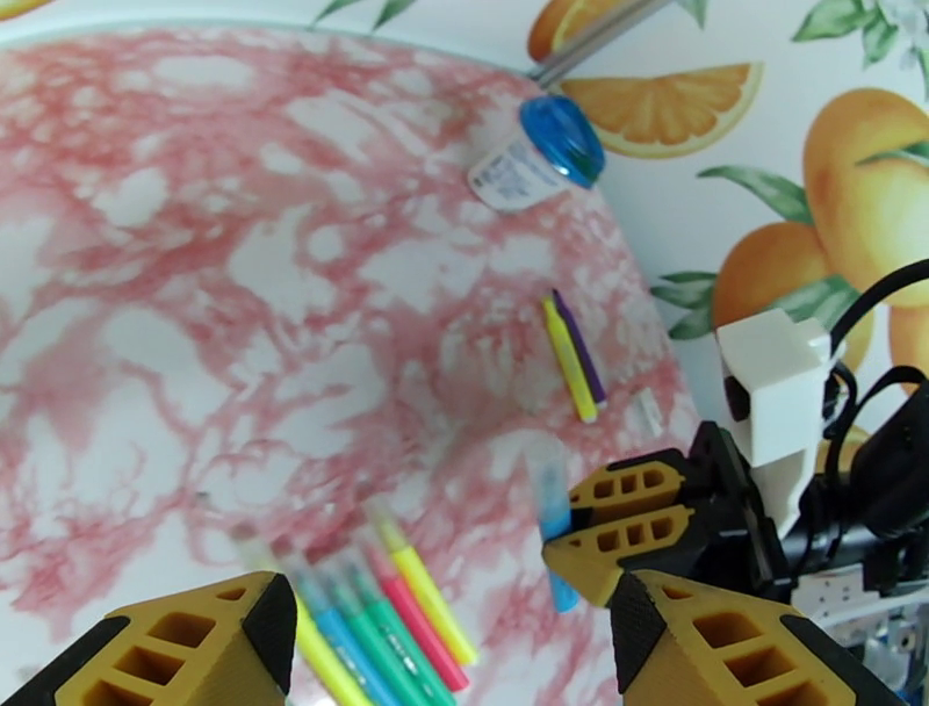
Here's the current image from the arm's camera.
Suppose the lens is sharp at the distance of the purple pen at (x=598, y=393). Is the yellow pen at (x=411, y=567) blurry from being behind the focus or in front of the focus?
in front of the focus
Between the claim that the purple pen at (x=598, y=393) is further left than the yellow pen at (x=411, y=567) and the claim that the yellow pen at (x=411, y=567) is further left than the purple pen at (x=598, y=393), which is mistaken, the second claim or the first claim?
the first claim
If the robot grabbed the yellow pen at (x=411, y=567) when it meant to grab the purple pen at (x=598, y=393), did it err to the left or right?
left
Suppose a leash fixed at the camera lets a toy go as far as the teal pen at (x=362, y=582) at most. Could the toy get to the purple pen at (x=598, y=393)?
no
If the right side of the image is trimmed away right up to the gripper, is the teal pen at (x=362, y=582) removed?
no
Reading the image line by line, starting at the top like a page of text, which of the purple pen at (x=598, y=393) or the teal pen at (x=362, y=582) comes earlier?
the purple pen
